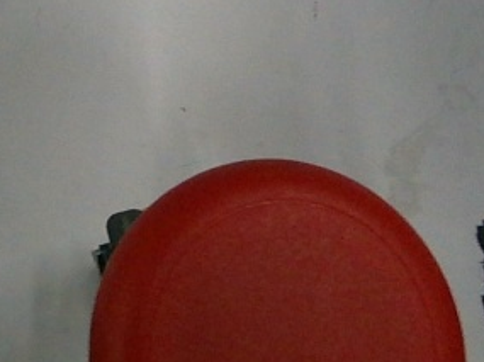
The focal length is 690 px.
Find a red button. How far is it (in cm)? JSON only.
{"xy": [277, 345], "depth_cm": 7.1}
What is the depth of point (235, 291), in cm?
7.2
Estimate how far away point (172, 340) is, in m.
0.070
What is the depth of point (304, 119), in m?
0.147
